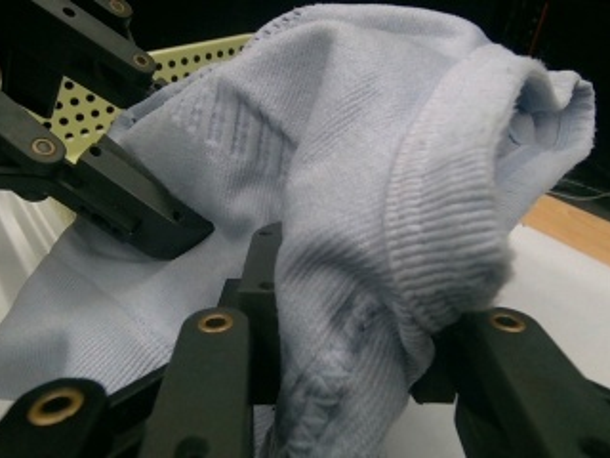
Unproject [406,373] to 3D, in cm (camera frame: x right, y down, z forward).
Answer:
(1.8, 2.5, 7.3)

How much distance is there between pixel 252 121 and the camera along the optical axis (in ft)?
0.305

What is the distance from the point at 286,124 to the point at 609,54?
1817 mm

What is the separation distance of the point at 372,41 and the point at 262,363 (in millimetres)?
68

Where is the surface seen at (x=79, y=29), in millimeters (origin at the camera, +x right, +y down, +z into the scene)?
(-70, -62, 127)

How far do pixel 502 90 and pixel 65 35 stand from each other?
0.128 metres

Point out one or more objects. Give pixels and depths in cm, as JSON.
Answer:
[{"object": "garment", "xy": [355, 144], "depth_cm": 7.2}]

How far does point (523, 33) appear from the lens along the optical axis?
165.6 cm

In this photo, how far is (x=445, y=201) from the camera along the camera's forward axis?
2.48 inches

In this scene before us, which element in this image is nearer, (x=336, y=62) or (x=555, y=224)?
(x=336, y=62)

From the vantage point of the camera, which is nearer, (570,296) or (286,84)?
(286,84)

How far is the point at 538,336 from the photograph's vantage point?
2.58 inches

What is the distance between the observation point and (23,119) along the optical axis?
0.349 feet

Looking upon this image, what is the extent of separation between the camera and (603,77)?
4.839 feet

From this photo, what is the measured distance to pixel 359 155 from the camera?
71 mm

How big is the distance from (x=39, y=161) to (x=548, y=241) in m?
0.352

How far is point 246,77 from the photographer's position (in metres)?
0.089

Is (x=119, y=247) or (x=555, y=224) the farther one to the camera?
(x=555, y=224)
